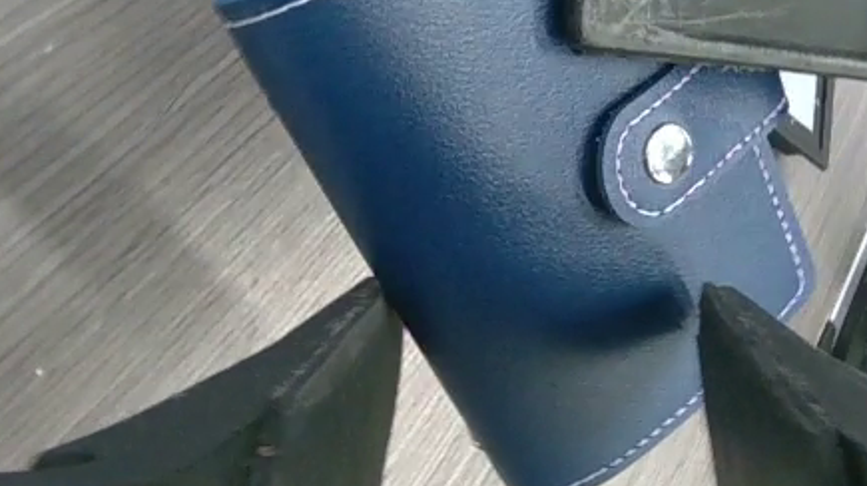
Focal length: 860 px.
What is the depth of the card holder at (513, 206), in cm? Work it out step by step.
True size ≈ 6.6 cm
Edges: (366, 256), (737, 72)
Size in the image = √((737 - 366)² + (256 - 72)²) = 414 px
Depth = focal length × true size / size in the image = 860 × 6.6 / 414 = 13.7 cm
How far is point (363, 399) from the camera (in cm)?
10.4
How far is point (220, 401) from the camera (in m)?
0.089
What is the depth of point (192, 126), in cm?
23.3
